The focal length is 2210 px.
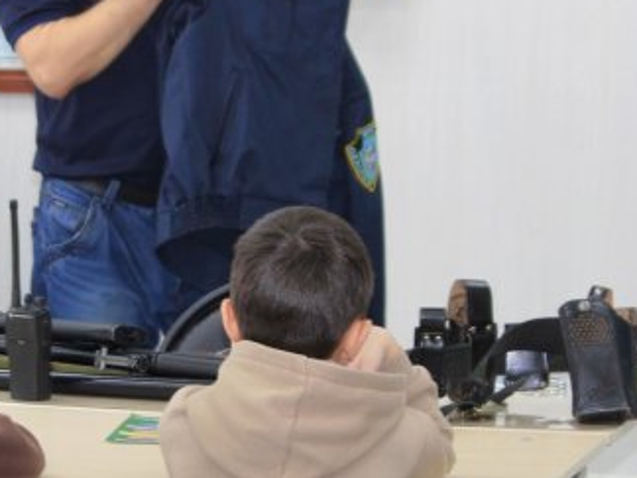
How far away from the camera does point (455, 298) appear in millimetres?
3347

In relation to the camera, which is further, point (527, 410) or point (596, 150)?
point (596, 150)

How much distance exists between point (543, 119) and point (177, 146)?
206cm

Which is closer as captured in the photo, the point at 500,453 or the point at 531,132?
the point at 500,453

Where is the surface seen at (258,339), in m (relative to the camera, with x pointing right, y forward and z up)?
(-0.07, 2.65, -0.12)

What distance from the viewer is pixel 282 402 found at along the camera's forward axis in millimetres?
2520

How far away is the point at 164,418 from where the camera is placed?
104 inches

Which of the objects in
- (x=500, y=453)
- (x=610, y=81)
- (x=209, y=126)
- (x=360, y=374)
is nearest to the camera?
(x=360, y=374)

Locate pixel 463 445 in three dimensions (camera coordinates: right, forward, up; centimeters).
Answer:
(20, 305, -28)

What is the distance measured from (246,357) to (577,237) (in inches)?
125

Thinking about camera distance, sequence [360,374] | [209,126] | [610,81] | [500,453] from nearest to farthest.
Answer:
1. [360,374]
2. [500,453]
3. [209,126]
4. [610,81]

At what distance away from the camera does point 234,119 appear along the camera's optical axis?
3.79 meters

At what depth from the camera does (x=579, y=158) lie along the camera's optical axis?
5617 mm

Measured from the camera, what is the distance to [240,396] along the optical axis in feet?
8.35

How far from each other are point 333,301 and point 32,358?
0.82 metres

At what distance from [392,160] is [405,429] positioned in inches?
124

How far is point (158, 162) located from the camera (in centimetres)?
383

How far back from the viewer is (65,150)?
151 inches

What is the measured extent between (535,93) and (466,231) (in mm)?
394

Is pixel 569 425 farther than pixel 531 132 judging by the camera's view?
No

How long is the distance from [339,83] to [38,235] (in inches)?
23.3

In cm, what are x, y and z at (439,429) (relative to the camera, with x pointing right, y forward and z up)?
(15, 270, -23)

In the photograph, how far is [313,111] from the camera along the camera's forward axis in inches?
152
